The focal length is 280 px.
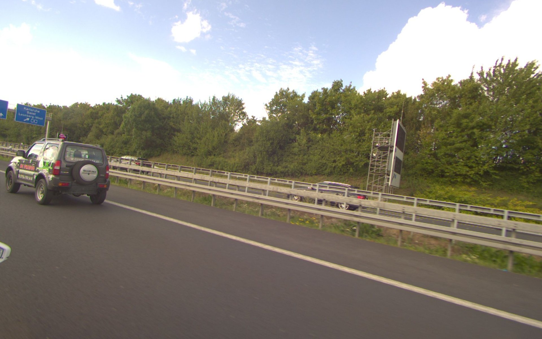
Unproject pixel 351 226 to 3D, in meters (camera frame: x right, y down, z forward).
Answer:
(2.98, 1.78, 10.45)

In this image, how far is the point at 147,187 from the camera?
18.0 metres

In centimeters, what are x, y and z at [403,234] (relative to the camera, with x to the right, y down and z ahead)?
(411, 174, 873)

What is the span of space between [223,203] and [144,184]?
4917 millimetres

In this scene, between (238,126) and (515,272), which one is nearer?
(515,272)

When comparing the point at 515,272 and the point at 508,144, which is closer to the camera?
the point at 515,272

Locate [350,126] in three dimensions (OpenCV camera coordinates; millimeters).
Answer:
(8807, -5455, 31231)

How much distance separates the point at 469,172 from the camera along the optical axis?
25.9 meters

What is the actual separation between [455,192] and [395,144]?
6747 millimetres

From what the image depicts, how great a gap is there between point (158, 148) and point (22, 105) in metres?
33.4

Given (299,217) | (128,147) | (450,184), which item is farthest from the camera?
(128,147)

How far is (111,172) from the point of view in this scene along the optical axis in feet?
23.5

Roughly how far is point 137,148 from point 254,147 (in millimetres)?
28014

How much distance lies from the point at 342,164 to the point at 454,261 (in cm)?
2469

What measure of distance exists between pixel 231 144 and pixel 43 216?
36864 millimetres

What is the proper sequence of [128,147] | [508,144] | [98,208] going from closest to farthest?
[98,208] < [508,144] < [128,147]

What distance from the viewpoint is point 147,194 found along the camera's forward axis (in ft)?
42.4

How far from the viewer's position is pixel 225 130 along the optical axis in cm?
4443

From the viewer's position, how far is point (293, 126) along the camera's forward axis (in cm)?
3858

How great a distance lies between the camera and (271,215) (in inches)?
493

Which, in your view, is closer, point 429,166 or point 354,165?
point 429,166

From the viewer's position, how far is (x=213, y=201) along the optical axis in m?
12.9

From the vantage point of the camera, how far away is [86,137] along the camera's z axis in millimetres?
64957
